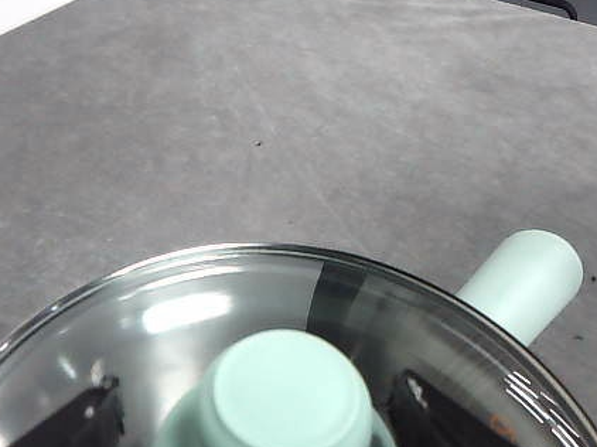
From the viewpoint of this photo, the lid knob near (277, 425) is 0.103 metres away.
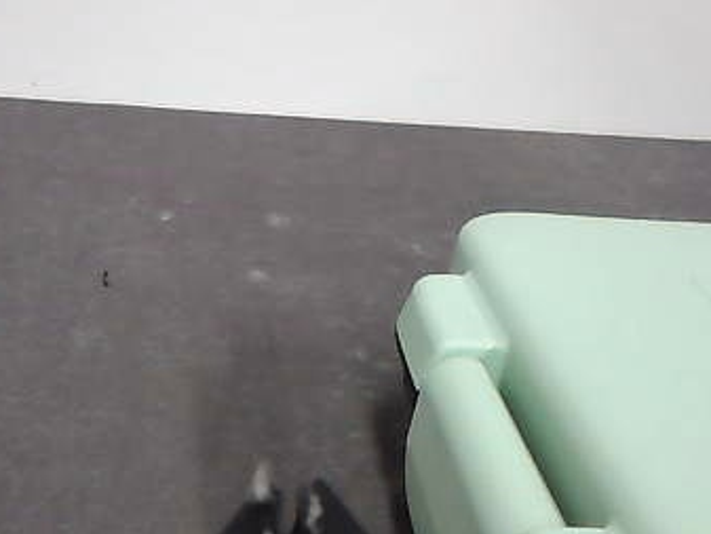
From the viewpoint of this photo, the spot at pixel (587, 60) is 0.743 metres away.
